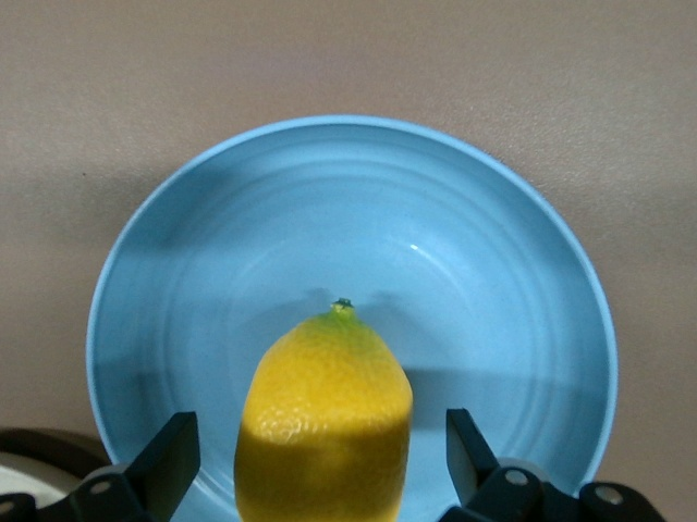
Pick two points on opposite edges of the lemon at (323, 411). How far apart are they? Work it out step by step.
True span ≈ 5.4 cm
Edge pixels: (244, 411), (411, 411)
Span in pixels = 411 - 244 = 167 px
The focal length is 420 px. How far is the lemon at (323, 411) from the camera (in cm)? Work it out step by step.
Distance from the camera = focal length * true span / span in pixels = 420 * 5.4 / 167 = 13.6 cm
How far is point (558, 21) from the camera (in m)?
0.153
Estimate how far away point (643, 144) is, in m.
0.158
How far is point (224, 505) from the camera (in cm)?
18.3
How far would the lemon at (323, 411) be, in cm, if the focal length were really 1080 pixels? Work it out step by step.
Distance from the camera = focal length * true span / span in pixels = 1080 * 5.4 / 167 = 34.9 cm
